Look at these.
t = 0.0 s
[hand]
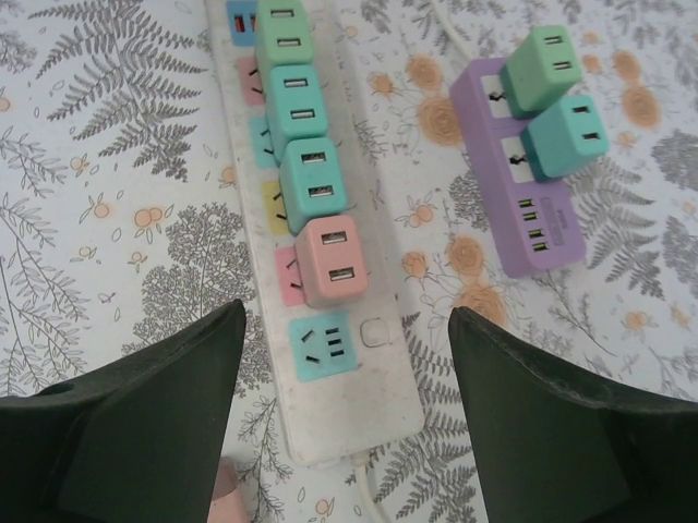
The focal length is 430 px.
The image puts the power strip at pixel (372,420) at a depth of 0.24m.
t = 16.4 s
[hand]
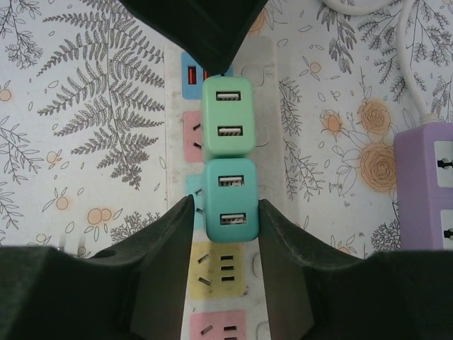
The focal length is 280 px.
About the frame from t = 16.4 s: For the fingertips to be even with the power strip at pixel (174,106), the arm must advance 0.07m.
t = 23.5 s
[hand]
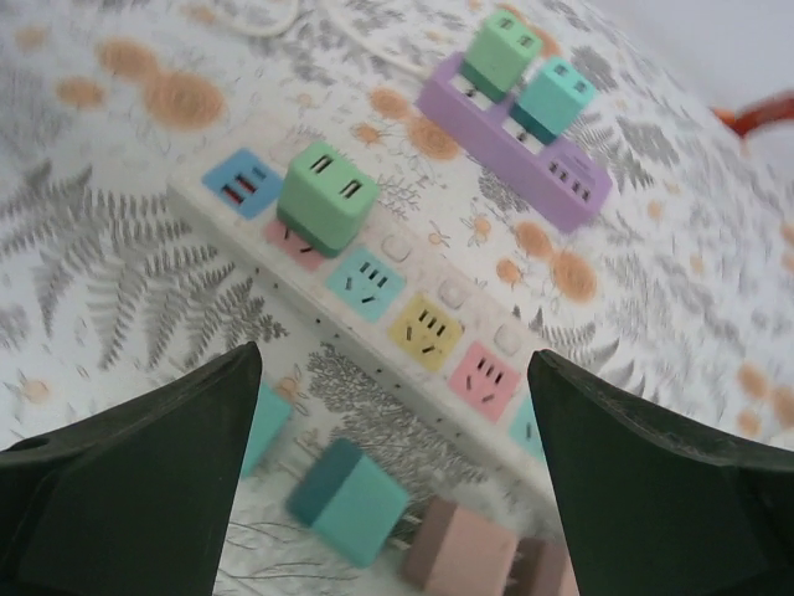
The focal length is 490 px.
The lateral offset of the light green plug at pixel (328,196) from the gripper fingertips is 0.03m to the left.
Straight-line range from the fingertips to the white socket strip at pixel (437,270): 0.14m.
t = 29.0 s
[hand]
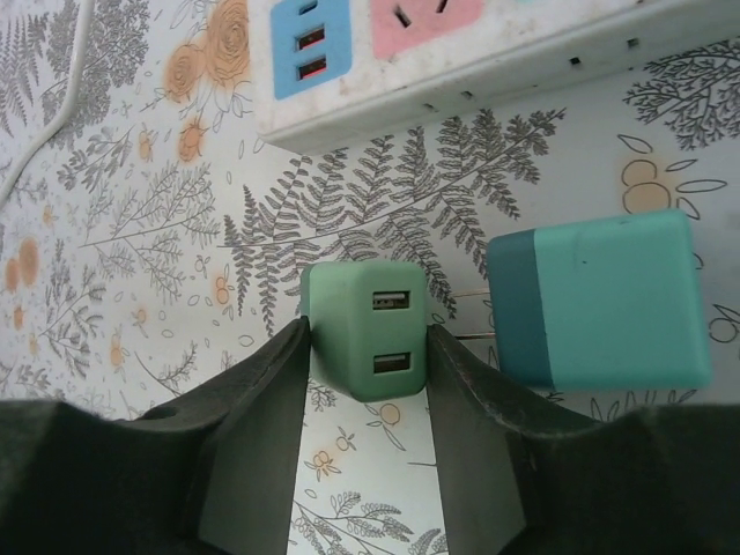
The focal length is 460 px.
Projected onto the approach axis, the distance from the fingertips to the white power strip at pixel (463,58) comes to 0.04m.
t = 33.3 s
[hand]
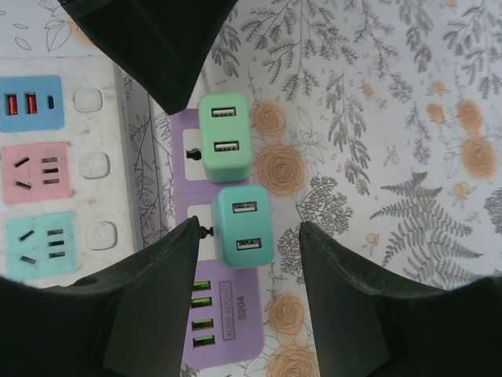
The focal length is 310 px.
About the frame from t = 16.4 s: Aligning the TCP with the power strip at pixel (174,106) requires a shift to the left.
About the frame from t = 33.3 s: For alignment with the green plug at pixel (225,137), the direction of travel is left.
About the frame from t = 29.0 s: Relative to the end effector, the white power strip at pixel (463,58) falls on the right.
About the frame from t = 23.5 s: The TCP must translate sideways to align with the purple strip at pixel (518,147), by 0.09m to the right.
